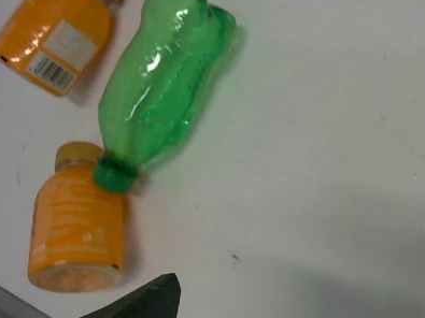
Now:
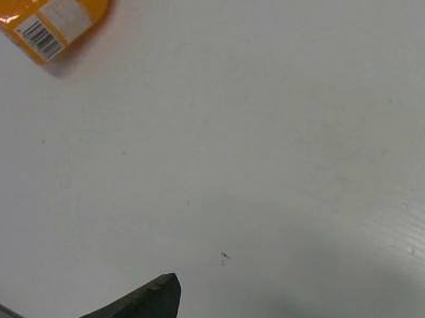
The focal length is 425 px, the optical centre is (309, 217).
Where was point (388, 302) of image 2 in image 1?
[408, 292]
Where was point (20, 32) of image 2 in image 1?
[32, 70]
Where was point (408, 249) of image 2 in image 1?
[424, 228]
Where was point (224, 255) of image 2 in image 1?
[235, 257]
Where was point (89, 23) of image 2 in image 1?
[95, 47]
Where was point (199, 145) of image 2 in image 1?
[201, 147]
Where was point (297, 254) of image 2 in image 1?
[304, 247]
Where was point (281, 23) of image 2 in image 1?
[263, 0]
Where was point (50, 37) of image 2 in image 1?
[59, 69]
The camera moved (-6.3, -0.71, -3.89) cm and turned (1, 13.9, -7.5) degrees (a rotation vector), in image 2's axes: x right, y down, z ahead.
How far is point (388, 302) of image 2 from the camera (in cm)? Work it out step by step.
Same point in image 1: (408, 292)
Lens distortion: small
With the camera's turn undone = (408, 292) rotated by (-1, -13.9, 7.5) degrees = (293, 303)
Parallax in x = 293 - 388 = -95 px
Pixels from centre = 293 - 309 = -16 px
Depth = (focal length * move right - pixels from centre * move ahead) / parallax = (425 * (-6.3) - (-16) * (-3.89)) / (-95) = (-2677.5 - 62.24) / (-95) = -2739.74 / (-95) = 28.8 cm
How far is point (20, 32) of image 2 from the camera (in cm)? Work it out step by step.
Same point in image 1: (32, 70)
Lens distortion: too large to triangulate
Estimated depth: about 32.0 cm
